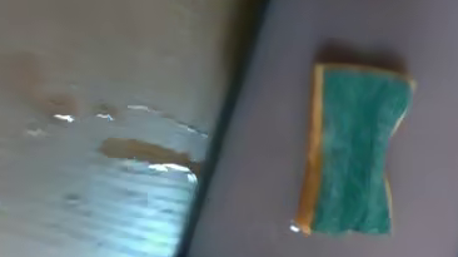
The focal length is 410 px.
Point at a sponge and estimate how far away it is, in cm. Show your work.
Location: (361, 94)
Edge pixels: (344, 232), (366, 67)
Span in the image = √((366 − 344)² + (232 − 67)²) = 166 px
Real span ≈ 9.1 cm
Depth = focal length × real span / span in the image = 410 × 9.1 / 166 = 22.5 cm
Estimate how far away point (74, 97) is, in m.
0.218
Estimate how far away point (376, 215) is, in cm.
23.6
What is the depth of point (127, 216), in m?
0.239
